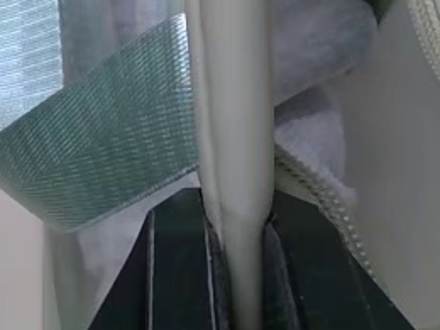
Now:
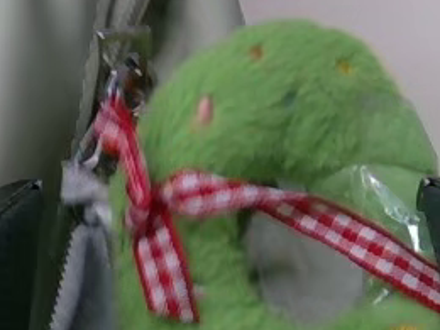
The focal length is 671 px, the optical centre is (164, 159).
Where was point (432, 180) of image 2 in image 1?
on the gripper
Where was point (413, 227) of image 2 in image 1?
out of view
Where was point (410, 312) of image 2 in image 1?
out of view
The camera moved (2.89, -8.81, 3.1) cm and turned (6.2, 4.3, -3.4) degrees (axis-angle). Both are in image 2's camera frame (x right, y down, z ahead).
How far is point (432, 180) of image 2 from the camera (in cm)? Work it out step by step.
Match in image 1: it moves with the camera, so can't triangulate
Depth by eye ≈ 9.3 cm
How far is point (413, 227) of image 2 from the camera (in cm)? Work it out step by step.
Match in image 1: out of view, so can't triangulate
Depth by eye ≈ 10.2 cm
